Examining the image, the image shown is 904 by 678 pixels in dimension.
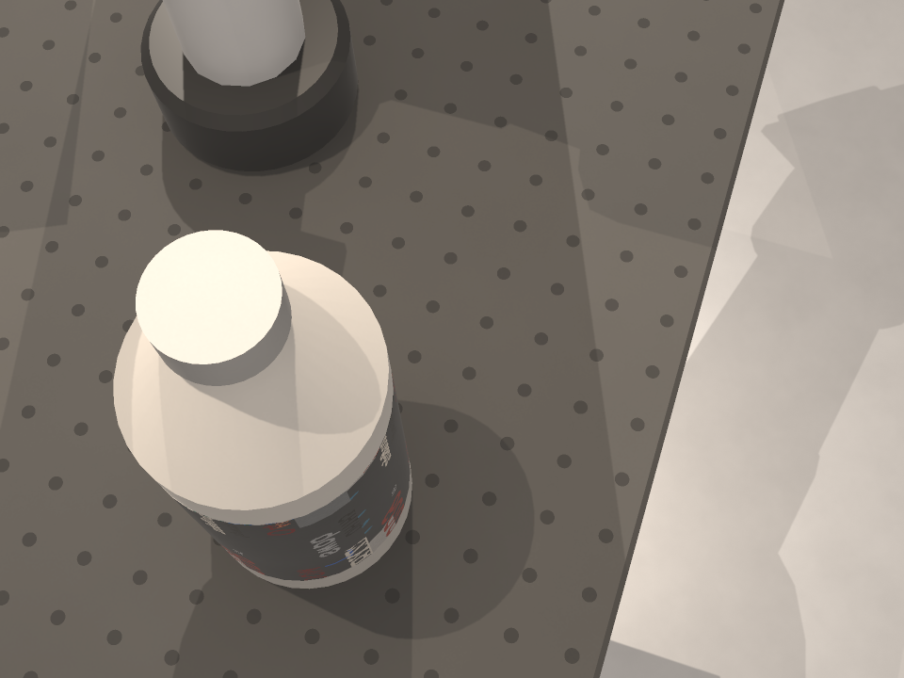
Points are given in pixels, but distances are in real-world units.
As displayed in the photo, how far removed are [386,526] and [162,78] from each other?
17.5cm

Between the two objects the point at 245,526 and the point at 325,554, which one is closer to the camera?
the point at 245,526

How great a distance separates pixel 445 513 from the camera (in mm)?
373

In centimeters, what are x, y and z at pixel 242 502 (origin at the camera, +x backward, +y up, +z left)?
(-26.4, -3.8, 4.8)

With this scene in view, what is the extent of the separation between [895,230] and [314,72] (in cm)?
97.6

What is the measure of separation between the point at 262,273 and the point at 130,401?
0.06 meters

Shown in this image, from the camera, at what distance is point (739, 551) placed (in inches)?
43.22

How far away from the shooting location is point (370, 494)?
30.3cm

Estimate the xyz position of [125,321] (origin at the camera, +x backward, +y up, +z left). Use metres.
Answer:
(-0.401, 0.006, 0.114)

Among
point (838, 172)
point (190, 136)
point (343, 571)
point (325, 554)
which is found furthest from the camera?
point (838, 172)

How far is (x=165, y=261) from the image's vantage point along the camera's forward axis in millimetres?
237

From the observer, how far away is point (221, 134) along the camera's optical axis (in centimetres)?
39.5

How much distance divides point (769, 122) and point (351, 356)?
1.10m

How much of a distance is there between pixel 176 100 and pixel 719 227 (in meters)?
0.20

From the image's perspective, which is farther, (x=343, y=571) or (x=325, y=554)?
(x=343, y=571)

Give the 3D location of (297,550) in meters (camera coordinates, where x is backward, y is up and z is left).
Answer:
(-0.310, -0.057, 0.042)

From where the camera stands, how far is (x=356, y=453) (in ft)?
0.88

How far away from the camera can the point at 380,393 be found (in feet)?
0.90

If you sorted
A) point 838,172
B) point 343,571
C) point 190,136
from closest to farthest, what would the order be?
point 343,571 → point 190,136 → point 838,172

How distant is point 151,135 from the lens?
429mm

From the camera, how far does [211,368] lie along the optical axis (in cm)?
23.0

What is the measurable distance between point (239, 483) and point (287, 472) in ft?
0.04

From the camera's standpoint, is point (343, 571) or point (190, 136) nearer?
point (343, 571)
